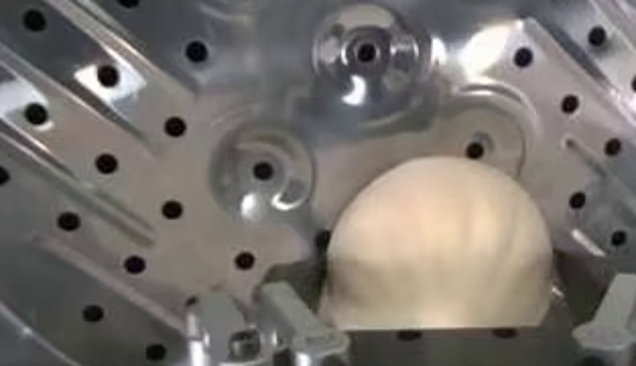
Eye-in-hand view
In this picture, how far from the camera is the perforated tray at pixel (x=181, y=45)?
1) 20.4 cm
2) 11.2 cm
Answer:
1) 20.4 cm
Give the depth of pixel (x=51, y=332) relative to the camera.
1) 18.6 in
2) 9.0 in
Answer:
2) 9.0 in
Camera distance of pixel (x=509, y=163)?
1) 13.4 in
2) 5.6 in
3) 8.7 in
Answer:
3) 8.7 in
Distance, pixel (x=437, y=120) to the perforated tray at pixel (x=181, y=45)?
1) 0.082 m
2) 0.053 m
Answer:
1) 0.082 m
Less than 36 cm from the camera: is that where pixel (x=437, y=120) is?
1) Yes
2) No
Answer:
1) Yes
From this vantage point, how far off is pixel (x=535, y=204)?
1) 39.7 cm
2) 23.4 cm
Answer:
2) 23.4 cm
